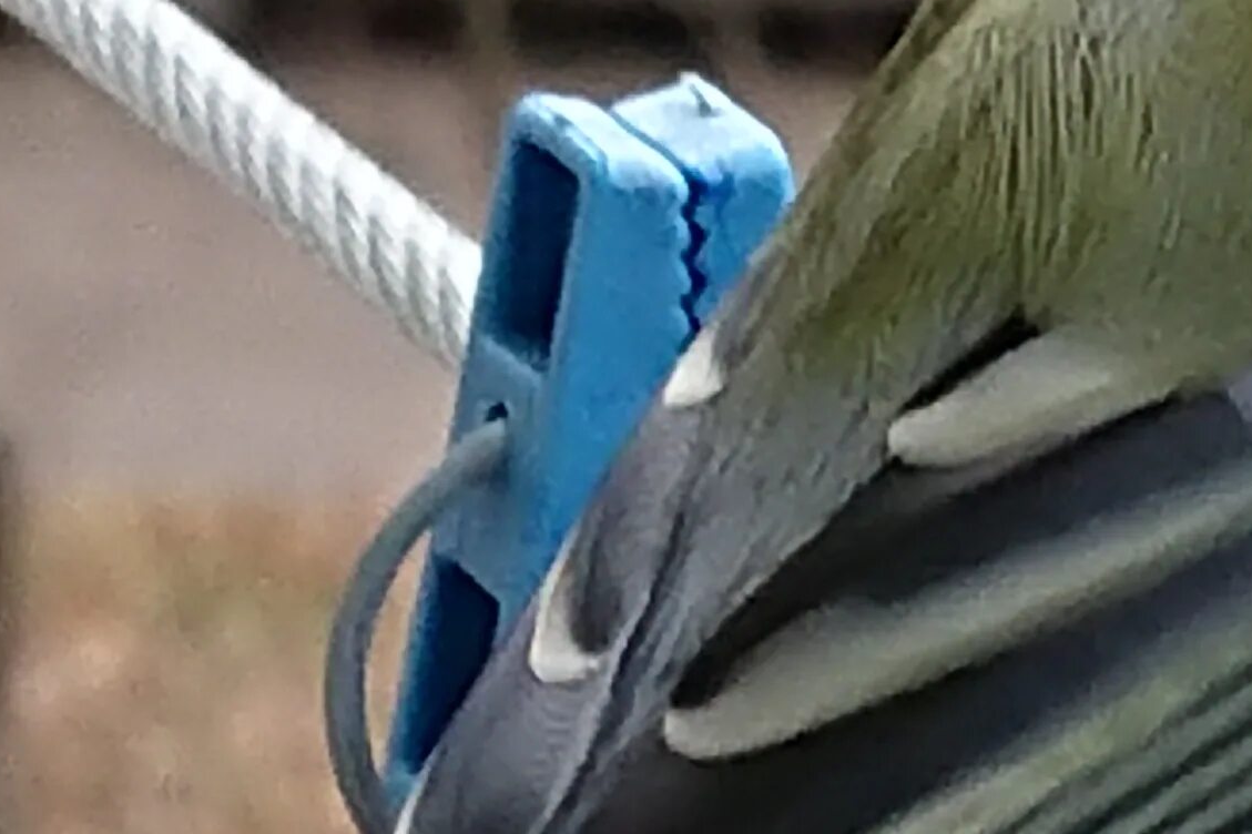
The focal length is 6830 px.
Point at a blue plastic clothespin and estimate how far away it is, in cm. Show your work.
Pixel: (573, 343)
Edges: (387, 782), (693, 78)
Apparent span = sqrt((693 - 387)^2 + (782 - 78)^2) = 768 px
Actual span ≈ 3.0 cm
Depth = focal length * actual span / apparent span = 6830 * 3.0 / 768 = 26.7 cm
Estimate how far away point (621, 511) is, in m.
0.27
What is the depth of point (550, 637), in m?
0.27
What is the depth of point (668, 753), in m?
0.26
